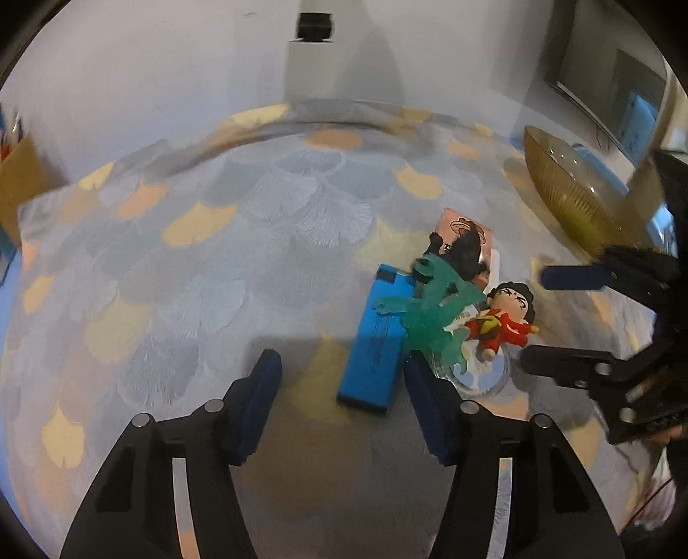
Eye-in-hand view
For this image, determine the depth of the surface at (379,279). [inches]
5.7 in
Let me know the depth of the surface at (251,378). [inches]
3.5 in
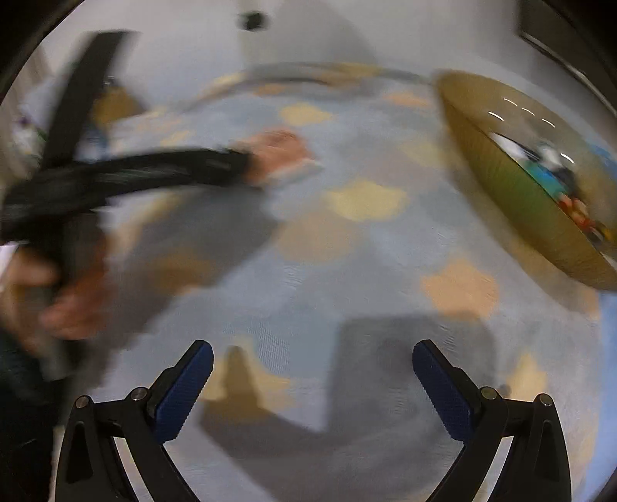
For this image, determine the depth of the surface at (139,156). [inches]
3.1 in
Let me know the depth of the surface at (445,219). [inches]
5.6 in
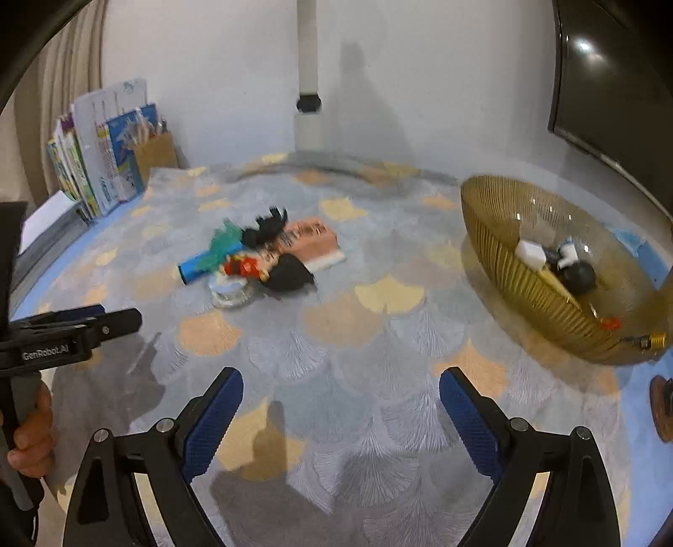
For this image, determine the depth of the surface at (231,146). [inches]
17.0 in
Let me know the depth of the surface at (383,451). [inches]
4.7 in
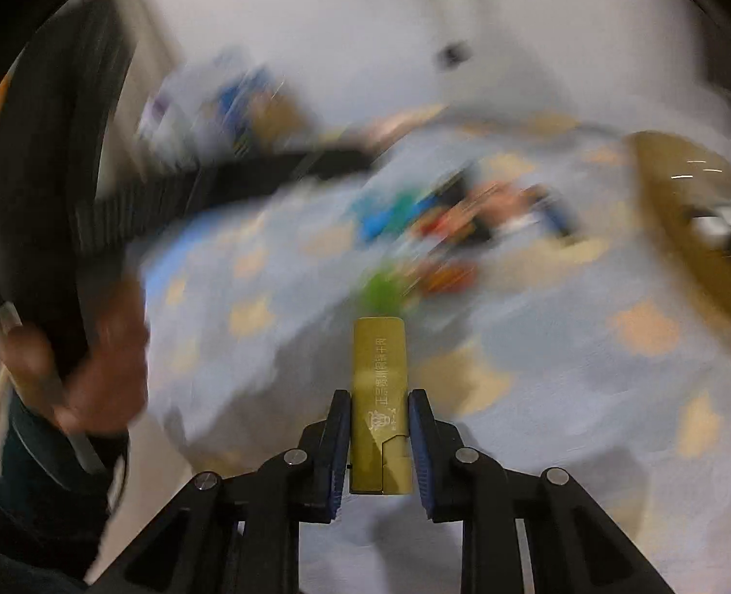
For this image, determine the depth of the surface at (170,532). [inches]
1.7 in
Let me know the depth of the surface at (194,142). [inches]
18.8 in
